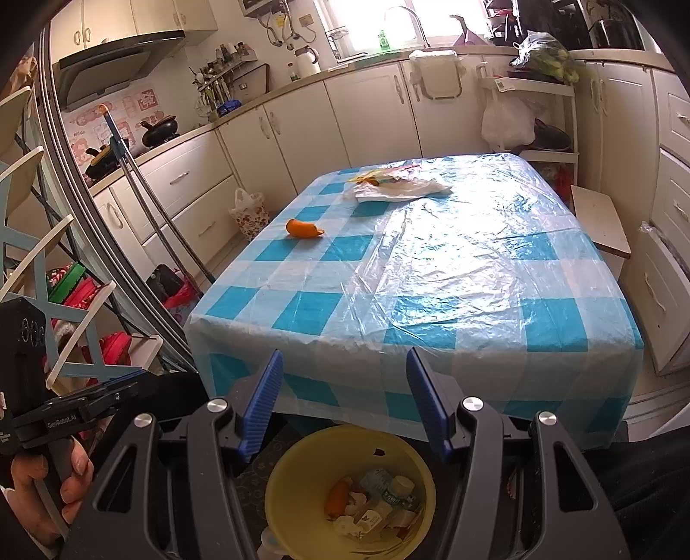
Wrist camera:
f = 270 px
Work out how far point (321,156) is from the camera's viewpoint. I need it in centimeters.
127cm.
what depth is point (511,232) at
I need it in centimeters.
26cm.
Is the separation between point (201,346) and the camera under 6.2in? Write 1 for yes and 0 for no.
0
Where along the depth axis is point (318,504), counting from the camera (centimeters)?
35cm.
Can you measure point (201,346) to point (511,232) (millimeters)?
403mm.
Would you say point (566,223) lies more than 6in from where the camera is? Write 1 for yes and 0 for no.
1
